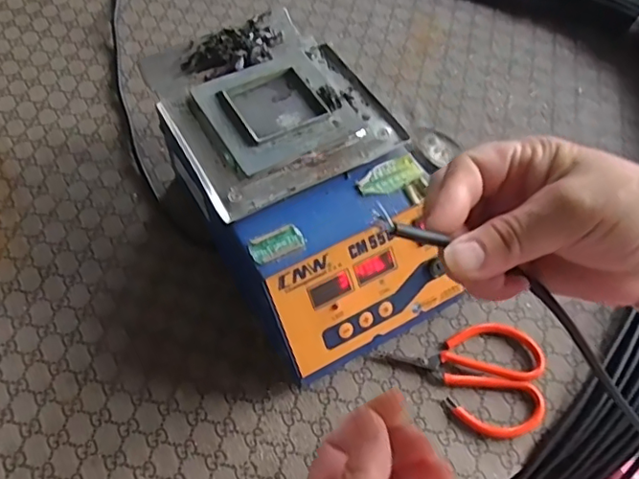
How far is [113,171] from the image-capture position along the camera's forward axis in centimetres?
50.2

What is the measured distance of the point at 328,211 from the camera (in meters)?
0.38

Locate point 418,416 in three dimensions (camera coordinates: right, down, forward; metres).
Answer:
(0.069, 0.124, 0.405)

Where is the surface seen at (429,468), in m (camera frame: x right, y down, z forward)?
(0.052, 0.109, 0.274)

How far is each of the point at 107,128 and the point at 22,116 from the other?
82 millimetres

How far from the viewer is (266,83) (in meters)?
0.42

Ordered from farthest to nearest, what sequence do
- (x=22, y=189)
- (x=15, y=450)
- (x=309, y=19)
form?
1. (x=309, y=19)
2. (x=22, y=189)
3. (x=15, y=450)

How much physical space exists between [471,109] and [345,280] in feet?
0.84

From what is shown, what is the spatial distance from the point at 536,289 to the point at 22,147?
1.463 feet

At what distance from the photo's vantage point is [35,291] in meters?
0.44

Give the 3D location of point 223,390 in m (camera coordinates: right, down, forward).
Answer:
(-0.068, 0.106, 0.406)

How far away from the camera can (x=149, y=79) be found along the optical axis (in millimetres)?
439

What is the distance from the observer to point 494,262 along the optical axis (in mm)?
238

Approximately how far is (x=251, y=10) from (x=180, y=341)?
36.7cm

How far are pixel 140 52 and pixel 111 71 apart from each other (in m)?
0.04

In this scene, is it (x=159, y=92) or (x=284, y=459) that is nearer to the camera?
(x=284, y=459)

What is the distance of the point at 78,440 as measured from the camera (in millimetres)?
390

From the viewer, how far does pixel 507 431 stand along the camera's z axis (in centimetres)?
40.0

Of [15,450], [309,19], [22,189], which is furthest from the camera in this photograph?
[309,19]

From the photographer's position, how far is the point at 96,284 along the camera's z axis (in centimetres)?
44.8

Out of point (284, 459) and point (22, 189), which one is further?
point (22, 189)

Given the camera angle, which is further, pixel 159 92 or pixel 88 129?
pixel 88 129

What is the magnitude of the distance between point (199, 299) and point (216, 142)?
0.12m
